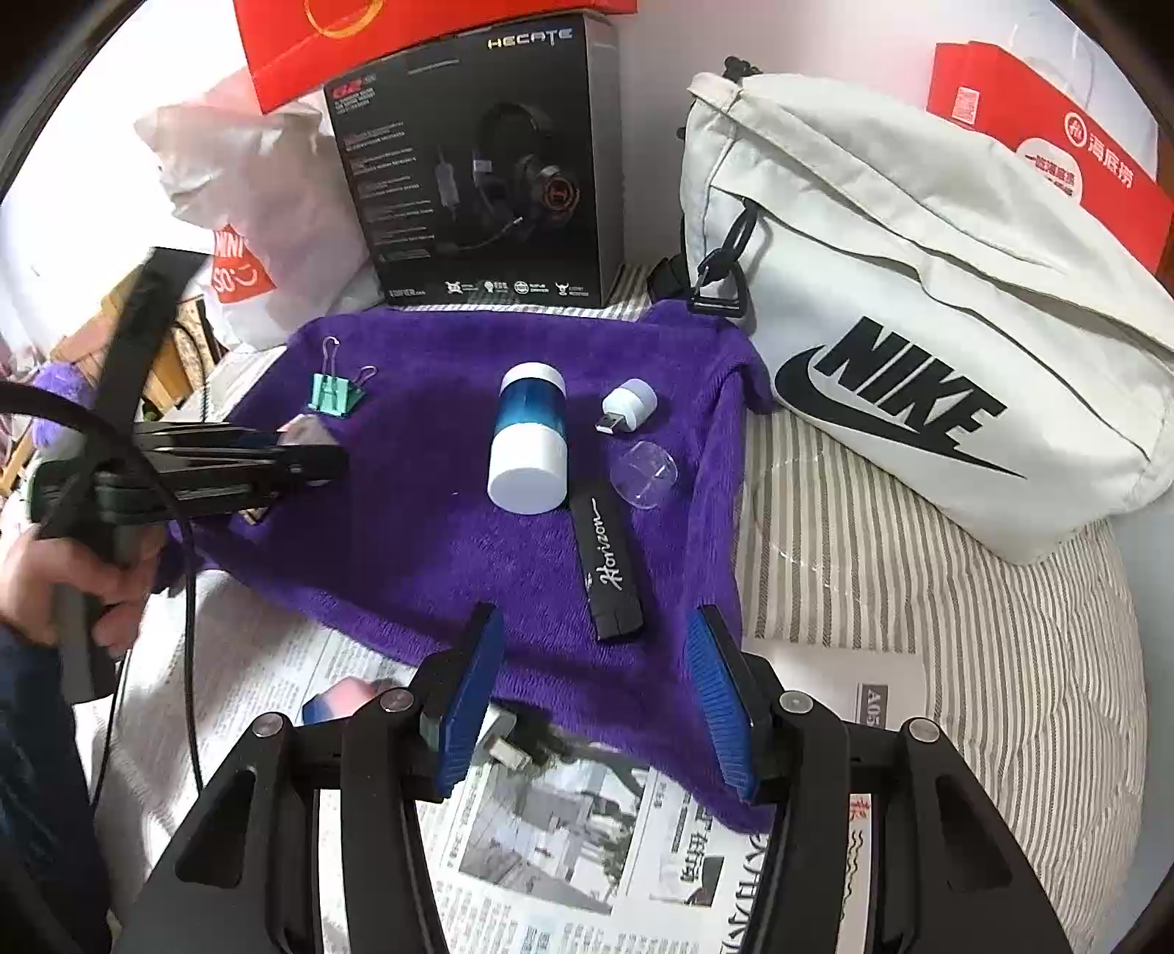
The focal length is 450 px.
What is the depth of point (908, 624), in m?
0.172
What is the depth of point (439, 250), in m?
0.310
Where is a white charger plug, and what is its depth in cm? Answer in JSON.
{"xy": [511, 755], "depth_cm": 13.8}
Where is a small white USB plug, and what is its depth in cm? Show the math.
Position in the image: (628, 404)
Opposite edges: (602, 430), (650, 386)
Span in pixels = sqrt((650 - 602)^2 + (430 - 386)^2) = 65 px
True span: about 3.5 cm
Distance from the camera = focal length * true span / span in pixels = 450 * 3.5 / 65 = 24.2 cm
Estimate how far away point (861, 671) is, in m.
0.156
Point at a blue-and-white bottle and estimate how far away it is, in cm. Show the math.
Position in the image: (530, 441)
Opposite edges: (492, 439), (566, 439)
Span in pixels = 566 - 492 = 74 px
True span: about 3.4 cm
Distance from the camera = focal length * true span / span in pixels = 450 * 3.4 / 74 = 20.7 cm
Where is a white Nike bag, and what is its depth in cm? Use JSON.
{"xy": [918, 353], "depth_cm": 15.6}
